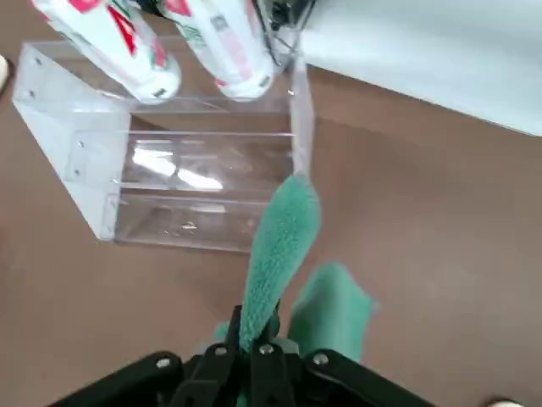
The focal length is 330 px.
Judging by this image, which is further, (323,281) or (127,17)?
(127,17)

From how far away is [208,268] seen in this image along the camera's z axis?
0.541m

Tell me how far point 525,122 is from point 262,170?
1.320ft

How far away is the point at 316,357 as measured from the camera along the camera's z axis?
0.102 m

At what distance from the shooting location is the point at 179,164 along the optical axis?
0.578m

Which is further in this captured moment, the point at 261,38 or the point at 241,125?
the point at 241,125

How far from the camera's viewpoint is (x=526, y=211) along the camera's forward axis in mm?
466

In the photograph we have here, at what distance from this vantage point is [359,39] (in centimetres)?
55.1

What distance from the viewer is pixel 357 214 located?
510mm

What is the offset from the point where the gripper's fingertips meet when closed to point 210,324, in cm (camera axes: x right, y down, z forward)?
(-9.1, 13.7, 37.0)

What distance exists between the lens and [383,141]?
1.705 ft

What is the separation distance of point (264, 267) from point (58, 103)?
0.455m

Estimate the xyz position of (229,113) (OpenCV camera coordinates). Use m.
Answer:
(-0.074, -0.161, 0.574)

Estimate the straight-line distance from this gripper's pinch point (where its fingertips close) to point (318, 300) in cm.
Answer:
3.5

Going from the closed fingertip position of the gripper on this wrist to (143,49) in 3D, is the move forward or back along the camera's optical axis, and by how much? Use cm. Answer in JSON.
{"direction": "forward", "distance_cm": 15.1}

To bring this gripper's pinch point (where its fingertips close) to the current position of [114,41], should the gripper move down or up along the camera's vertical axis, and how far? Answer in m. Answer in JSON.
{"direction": "up", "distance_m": 0.197}

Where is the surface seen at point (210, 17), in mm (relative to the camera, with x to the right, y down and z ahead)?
(-46, -138, 240)

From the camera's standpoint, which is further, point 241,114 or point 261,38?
point 241,114

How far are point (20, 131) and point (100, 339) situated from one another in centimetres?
44.3

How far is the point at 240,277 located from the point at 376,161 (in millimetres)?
285

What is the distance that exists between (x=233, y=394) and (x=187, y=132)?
0.533 m

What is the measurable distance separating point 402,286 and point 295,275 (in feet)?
0.526

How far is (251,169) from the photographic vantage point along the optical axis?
1.811 ft

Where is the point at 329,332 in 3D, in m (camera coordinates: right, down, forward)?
(0.028, 0.061, 0.157)

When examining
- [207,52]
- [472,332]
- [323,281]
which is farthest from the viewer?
[472,332]

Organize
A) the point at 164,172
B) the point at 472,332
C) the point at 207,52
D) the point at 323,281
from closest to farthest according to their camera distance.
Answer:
the point at 323,281 < the point at 207,52 < the point at 472,332 < the point at 164,172

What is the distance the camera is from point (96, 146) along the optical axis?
0.526 metres
